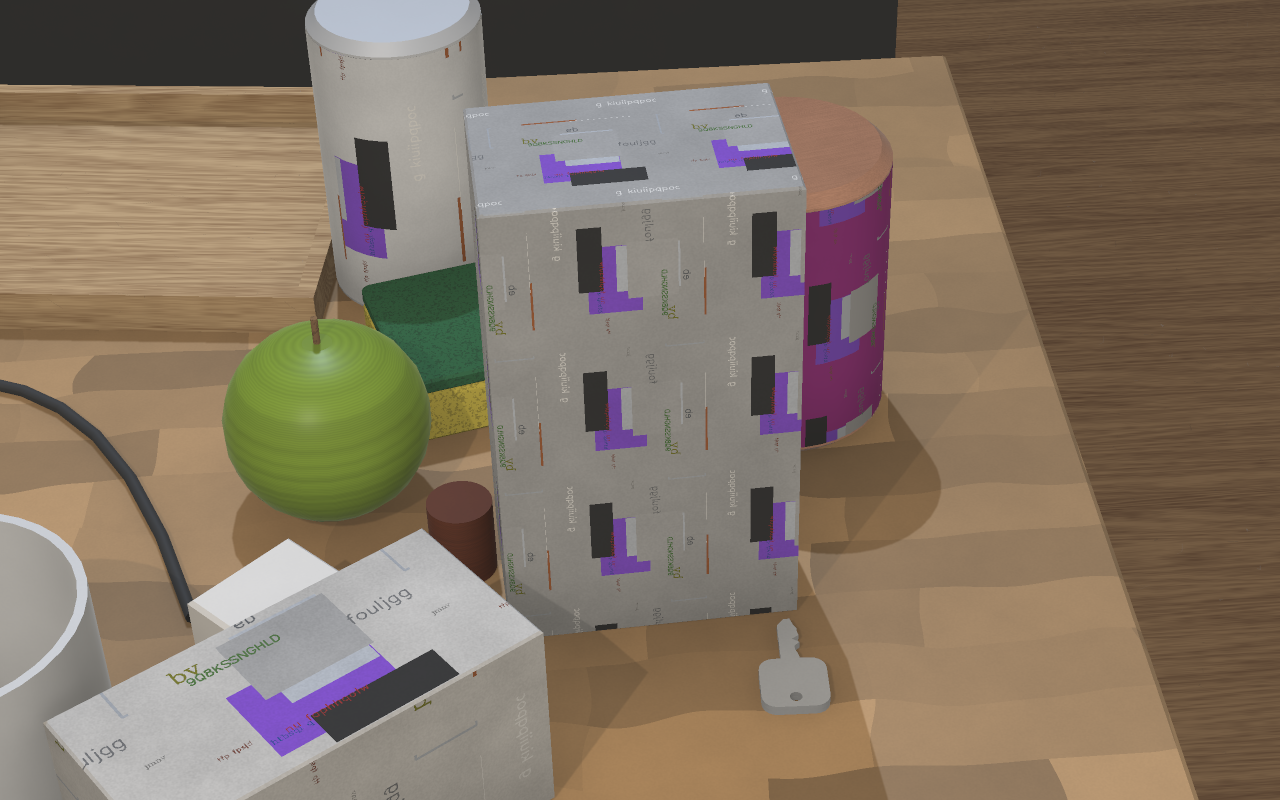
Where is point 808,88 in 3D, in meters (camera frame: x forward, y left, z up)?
(1.042, -0.077, 0.142)

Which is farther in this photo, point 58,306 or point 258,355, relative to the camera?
point 58,306

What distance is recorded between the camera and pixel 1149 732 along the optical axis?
0.712m

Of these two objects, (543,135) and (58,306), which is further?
(58,306)

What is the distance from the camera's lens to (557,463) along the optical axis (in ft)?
2.330

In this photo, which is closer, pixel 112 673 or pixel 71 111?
pixel 112 673

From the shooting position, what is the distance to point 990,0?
3.108 meters

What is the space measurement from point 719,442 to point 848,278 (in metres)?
0.102

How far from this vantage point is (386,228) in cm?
87.4

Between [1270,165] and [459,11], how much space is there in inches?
81.86

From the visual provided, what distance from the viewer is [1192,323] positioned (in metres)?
2.492

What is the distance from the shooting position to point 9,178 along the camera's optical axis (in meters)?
0.990

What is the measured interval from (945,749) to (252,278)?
0.366m

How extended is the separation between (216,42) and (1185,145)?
178.3cm

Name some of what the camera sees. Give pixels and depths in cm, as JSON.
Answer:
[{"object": "can", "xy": [396, 132], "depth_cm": 84.8}, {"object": "key", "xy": [793, 678], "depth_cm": 73.0}]

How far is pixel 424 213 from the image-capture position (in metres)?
0.871

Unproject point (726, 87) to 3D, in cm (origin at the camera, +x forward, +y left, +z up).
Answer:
(70.9, -2.7, 9.7)

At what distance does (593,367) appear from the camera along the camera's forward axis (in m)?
0.690
